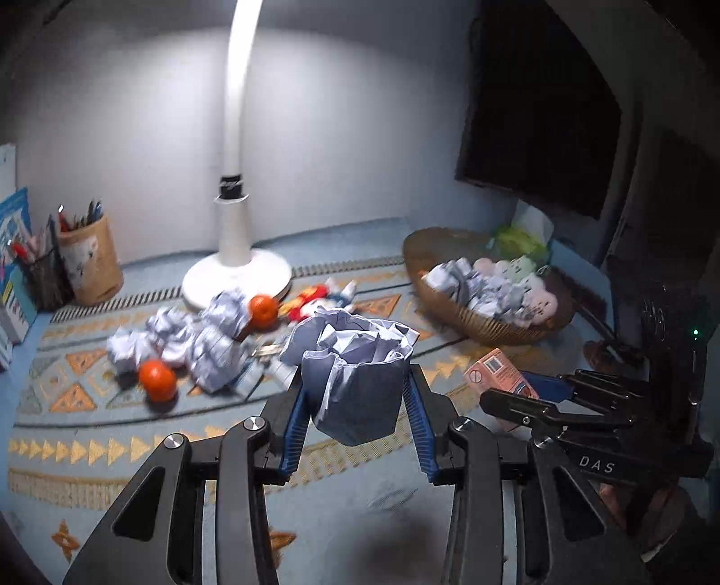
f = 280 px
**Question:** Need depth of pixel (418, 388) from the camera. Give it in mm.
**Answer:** roughly 100mm

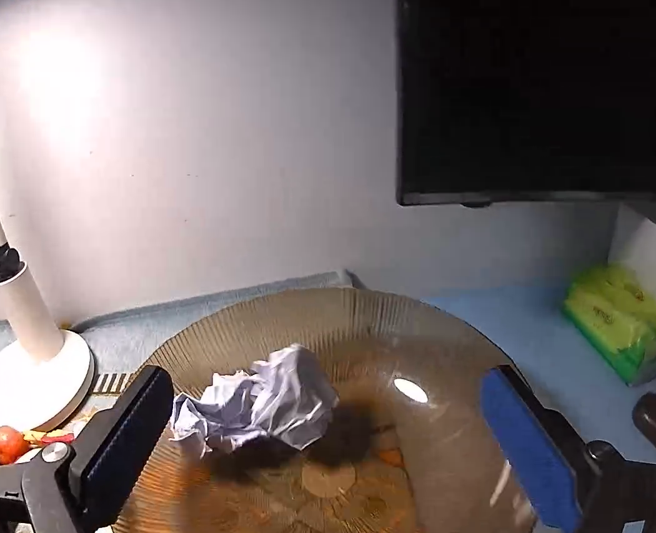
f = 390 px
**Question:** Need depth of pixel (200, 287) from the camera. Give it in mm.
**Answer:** roughly 394mm

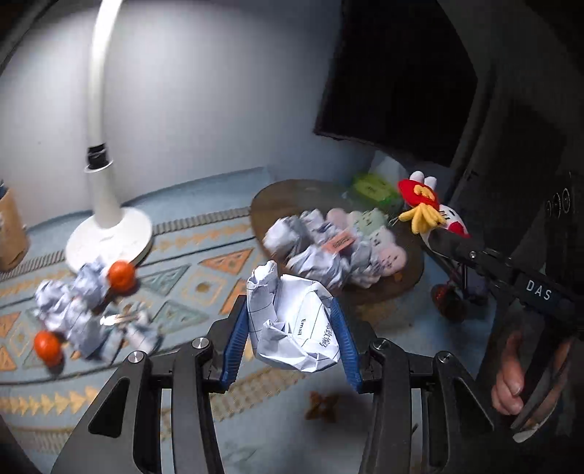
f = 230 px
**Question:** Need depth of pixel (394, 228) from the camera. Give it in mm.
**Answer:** roughly 365mm

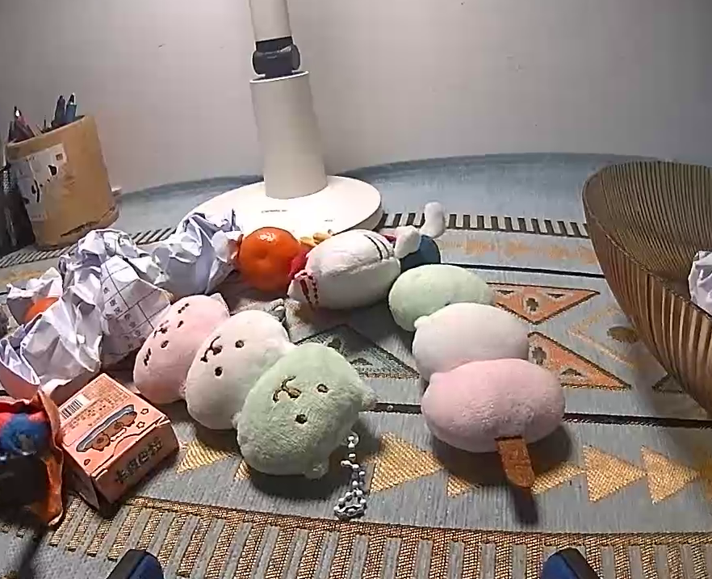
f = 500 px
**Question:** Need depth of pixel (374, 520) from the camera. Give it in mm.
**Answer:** roughly 156mm

